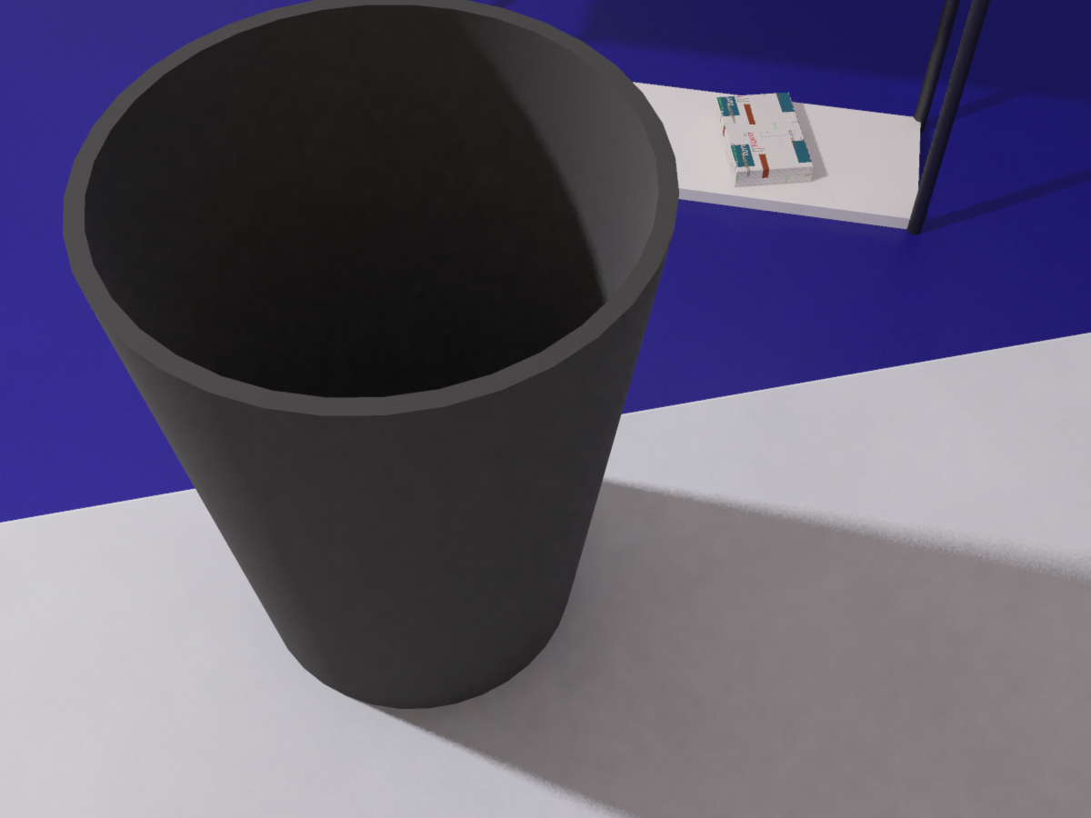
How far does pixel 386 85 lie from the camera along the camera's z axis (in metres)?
0.244

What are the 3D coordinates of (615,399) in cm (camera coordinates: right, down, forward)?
(1.1, -0.1, 21.7)

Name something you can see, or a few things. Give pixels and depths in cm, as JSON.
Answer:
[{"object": "cup", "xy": [384, 277], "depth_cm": 27.3}]

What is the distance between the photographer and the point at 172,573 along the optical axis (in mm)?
292

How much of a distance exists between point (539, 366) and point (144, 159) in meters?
0.080

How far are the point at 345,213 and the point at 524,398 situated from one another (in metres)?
0.088

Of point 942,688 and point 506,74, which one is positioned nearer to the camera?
point 506,74

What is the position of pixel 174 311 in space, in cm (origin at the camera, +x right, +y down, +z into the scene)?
(-6.2, -1.6, 23.8)

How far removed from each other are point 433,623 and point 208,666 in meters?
0.063

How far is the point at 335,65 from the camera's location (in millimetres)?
240

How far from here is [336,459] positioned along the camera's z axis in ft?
0.623

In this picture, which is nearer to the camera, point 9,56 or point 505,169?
point 505,169

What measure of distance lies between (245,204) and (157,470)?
102.0cm

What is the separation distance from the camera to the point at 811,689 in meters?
0.277

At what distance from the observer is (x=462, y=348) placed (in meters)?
0.285

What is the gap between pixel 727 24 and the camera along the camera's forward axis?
5.308ft

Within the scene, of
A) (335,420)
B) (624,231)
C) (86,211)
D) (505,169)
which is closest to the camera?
(335,420)

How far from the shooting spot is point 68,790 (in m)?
0.263
